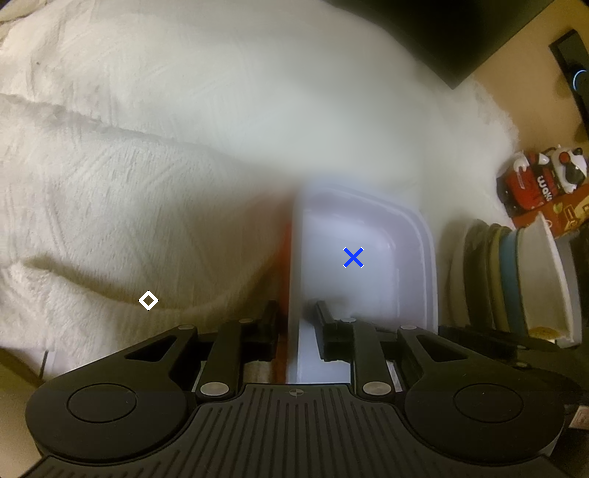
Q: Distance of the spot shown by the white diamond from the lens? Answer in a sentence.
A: The depth of the spot shown by the white diamond is 12.9 centimeters.
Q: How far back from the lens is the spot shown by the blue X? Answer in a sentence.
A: The spot shown by the blue X appears at a camera distance of 18.2 centimeters.
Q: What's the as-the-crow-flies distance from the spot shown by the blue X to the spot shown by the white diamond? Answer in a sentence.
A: The spot shown by the blue X and the spot shown by the white diamond sit about 13.0 centimeters from each other.
